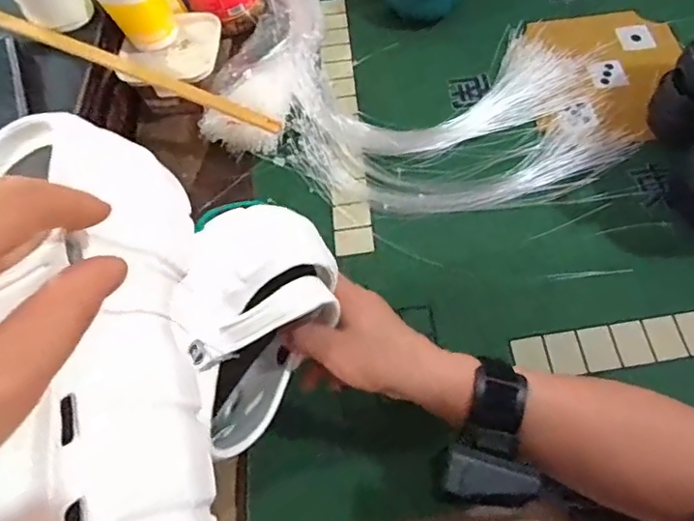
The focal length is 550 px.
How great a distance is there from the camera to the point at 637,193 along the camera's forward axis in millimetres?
551

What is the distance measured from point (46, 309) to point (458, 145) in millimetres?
477

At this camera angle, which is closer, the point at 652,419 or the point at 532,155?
the point at 652,419

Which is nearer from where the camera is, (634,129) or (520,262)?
(520,262)

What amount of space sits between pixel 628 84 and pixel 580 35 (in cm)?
11.6

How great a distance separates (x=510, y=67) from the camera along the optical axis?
25.00 inches

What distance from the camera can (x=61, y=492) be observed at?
7.85 inches

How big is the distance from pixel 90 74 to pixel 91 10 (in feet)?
0.26

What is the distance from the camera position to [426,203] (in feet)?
1.87

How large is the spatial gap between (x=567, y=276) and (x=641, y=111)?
10.29 inches

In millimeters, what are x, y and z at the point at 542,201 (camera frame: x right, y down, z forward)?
(205, -61, 552)

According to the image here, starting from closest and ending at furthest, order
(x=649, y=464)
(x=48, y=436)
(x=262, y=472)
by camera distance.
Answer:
(x=48, y=436) → (x=649, y=464) → (x=262, y=472)

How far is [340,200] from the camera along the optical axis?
59.0 centimetres

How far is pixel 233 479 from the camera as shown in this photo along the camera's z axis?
48.4cm

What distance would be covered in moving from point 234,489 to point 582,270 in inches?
14.35

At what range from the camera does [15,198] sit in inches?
7.21

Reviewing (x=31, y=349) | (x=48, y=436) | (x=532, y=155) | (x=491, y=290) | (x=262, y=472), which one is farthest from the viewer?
(x=532, y=155)

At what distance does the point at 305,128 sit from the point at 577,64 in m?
0.35

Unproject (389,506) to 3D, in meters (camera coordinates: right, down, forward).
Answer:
(0.036, 0.188, 0.452)

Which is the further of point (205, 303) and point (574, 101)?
point (574, 101)

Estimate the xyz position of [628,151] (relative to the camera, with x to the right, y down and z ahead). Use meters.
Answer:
(0.314, -0.121, 0.569)

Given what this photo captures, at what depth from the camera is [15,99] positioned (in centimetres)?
54.6

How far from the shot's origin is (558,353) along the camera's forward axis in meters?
0.49
